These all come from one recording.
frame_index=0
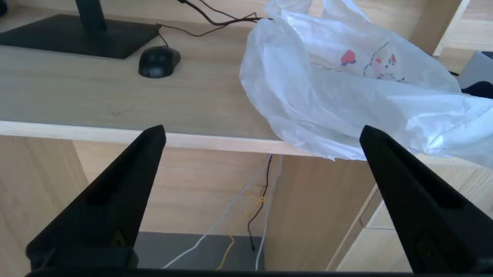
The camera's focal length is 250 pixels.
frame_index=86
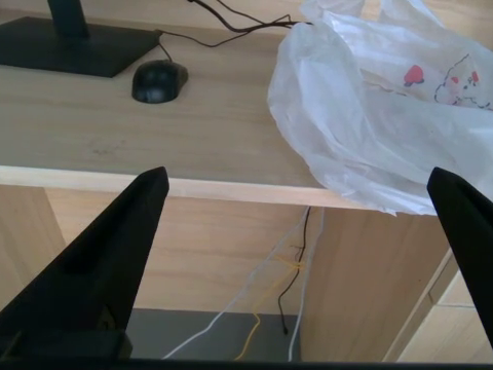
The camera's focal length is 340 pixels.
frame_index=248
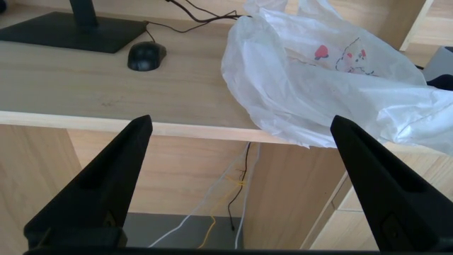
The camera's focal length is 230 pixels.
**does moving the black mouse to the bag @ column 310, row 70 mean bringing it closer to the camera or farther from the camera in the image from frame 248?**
closer

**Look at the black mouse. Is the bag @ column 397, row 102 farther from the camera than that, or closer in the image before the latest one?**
closer

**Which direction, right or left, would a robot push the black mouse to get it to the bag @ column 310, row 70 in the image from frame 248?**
right

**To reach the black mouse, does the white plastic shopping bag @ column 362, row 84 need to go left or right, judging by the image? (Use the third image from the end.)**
left

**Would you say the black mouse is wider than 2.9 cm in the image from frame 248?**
yes

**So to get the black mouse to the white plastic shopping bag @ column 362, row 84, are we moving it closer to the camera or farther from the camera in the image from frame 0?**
closer

